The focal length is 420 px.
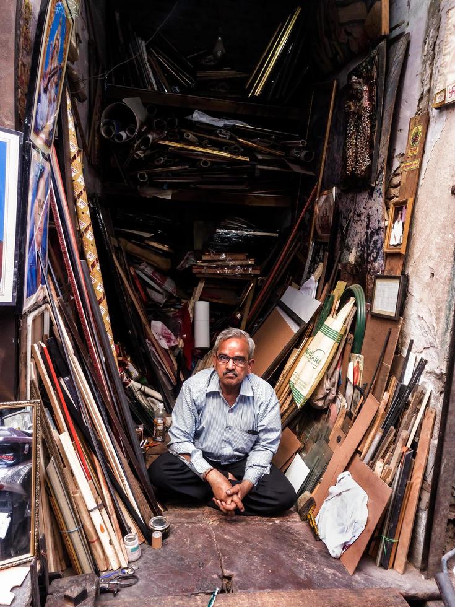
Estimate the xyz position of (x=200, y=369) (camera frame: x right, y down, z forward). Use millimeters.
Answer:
(-275, 681, 4312)

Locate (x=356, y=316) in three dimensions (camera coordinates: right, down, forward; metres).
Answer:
(0.90, 0.09, 2.91)

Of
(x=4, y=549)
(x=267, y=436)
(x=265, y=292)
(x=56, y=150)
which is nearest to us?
(x=4, y=549)

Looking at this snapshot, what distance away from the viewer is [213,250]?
15.2 feet

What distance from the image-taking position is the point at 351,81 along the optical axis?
314cm

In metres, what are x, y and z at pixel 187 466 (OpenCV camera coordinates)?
(-0.26, 1.04, 2.67)

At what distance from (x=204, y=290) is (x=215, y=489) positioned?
258cm

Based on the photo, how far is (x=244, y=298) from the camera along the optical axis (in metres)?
4.59

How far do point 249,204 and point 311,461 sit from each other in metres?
2.58

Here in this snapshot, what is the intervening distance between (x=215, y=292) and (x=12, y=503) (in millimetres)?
3348

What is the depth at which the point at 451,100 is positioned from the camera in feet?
6.91

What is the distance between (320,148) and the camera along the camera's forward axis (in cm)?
389

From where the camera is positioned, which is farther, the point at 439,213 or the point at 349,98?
the point at 349,98

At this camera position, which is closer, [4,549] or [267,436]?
[4,549]

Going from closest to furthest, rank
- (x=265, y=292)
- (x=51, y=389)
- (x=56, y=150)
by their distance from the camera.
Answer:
(x=51, y=389) → (x=56, y=150) → (x=265, y=292)

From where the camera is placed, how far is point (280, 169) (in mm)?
4070

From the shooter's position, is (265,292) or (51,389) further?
(265,292)

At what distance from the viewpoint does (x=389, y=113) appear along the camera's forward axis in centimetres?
270

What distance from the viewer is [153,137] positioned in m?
3.77

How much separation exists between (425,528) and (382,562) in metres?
0.28

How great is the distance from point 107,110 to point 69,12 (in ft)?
5.21

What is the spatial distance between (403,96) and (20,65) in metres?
2.16

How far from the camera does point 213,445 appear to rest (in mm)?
2744
